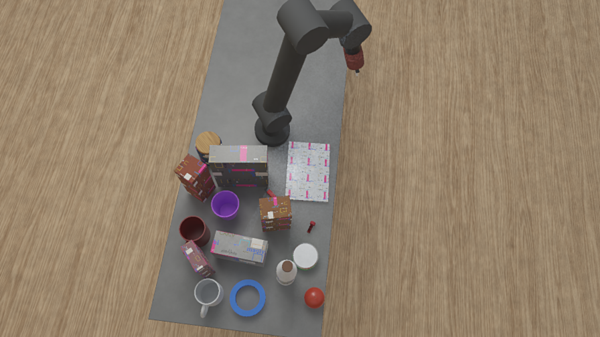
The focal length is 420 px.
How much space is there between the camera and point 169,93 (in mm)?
2527

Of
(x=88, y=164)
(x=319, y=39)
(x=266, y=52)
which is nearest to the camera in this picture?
(x=319, y=39)

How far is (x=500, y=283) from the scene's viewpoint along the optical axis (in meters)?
2.225

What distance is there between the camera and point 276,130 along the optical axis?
4.603ft

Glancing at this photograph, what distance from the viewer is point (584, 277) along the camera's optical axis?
226.0 centimetres

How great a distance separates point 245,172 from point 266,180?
96 millimetres

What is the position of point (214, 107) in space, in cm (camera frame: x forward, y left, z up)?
(155.1, 31.6, 22.4)

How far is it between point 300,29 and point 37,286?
1945 mm

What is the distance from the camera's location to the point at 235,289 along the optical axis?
130.3 cm

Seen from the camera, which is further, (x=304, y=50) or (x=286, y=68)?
(x=286, y=68)

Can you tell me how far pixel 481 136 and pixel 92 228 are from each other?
7.482 feet

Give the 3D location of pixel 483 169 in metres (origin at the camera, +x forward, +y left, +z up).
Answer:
(2.457, -1.078, -0.006)

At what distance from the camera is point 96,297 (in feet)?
6.871

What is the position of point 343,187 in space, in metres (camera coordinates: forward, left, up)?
(2.371, -0.244, -0.108)

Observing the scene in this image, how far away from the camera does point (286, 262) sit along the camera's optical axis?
113.6 cm

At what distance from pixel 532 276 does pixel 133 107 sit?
95.64 inches

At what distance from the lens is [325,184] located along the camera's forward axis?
4.764ft

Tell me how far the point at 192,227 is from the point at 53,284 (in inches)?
47.49

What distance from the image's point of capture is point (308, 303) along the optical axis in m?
1.278

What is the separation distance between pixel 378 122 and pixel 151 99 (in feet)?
4.476

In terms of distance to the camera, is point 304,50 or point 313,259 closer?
point 304,50

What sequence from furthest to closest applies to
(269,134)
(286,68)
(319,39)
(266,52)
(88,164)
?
1. (88,164)
2. (266,52)
3. (269,134)
4. (286,68)
5. (319,39)

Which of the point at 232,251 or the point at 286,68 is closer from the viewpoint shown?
the point at 286,68
